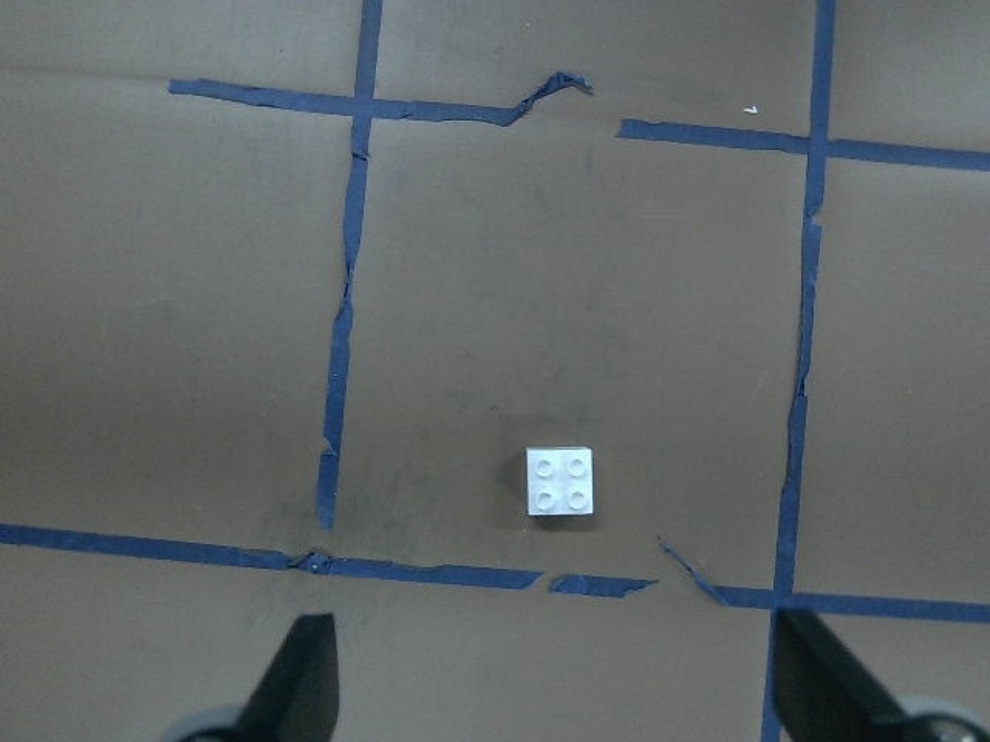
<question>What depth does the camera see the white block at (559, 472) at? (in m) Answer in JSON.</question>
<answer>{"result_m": 0.349}</answer>
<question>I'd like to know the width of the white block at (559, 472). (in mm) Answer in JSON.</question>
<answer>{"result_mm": 31}</answer>
